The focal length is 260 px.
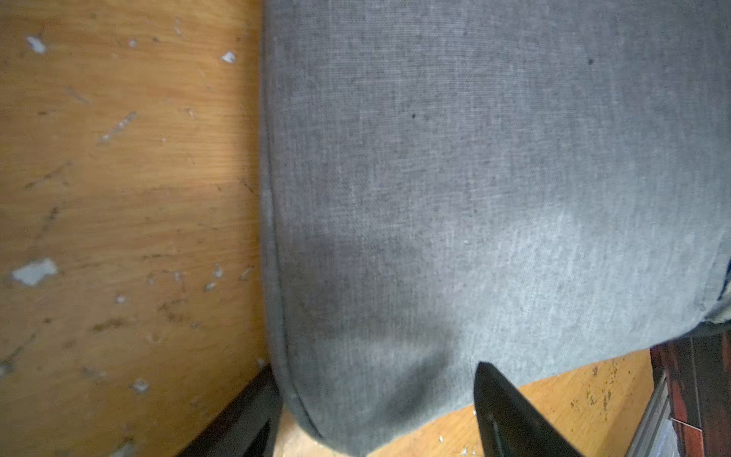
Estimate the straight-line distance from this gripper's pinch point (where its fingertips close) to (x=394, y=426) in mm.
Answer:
27

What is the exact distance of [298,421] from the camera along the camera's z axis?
3.45 inches

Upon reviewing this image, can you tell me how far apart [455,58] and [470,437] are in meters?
0.187

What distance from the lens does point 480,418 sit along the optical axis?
9.2cm

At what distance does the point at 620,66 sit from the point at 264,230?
160mm

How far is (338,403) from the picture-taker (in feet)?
0.295

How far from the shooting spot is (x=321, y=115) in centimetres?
8.0

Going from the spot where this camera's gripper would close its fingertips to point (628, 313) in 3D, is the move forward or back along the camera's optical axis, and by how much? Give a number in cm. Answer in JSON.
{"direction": "forward", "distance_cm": 3.1}

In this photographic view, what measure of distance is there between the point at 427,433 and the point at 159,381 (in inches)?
4.93

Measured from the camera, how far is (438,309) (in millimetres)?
96

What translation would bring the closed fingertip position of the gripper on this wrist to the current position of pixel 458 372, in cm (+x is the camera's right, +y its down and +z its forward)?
(3.8, 0.7, 1.2)

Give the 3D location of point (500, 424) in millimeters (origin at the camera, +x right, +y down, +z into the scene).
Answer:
(41, 56, 78)

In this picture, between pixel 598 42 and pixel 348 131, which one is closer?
pixel 348 131

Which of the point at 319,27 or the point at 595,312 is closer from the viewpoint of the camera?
the point at 319,27

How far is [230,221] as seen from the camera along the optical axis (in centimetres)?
8.8

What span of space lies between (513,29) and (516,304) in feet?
0.328

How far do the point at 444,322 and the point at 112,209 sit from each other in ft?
0.371

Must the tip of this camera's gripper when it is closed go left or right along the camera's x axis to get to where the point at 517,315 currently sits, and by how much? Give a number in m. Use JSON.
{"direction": "right", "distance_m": 0.063}

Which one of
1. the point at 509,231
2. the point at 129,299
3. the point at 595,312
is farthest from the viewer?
the point at 595,312

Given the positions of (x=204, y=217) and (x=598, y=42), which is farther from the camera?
(x=598, y=42)

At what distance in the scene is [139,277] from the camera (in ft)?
0.249

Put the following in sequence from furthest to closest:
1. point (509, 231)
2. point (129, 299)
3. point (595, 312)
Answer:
point (595, 312) → point (509, 231) → point (129, 299)

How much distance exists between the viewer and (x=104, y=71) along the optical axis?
7.4 cm

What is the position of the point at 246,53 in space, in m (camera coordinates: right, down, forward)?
(-0.043, -0.058, 0.091)

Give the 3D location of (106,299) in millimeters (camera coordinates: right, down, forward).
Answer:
(-73, 19, 72)

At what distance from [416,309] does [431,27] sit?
0.091m

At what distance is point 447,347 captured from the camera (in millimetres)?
102
